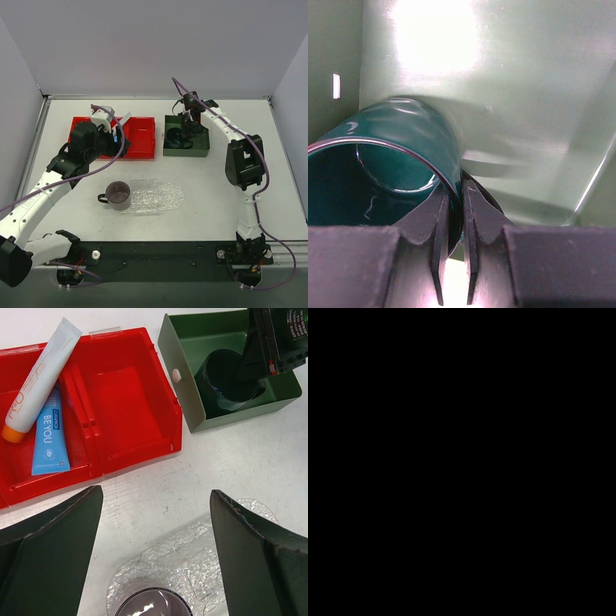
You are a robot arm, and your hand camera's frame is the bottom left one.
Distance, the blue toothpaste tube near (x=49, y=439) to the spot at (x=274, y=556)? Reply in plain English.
About 0.320 metres apart.
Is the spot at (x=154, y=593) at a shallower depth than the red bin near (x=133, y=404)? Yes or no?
Yes.
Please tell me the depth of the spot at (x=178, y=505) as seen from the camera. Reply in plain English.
Around 0.383 metres.
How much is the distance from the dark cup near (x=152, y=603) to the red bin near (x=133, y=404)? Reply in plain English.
Estimated: 0.285 metres.
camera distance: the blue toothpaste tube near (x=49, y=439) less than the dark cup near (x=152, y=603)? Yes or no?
No.
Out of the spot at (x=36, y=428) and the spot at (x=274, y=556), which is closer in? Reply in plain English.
Looks like the spot at (x=274, y=556).
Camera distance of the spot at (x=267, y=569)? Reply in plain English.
0.064 metres from the camera.
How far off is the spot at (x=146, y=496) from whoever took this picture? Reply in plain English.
The camera is 0.377 metres from the spot at (x=146, y=496).
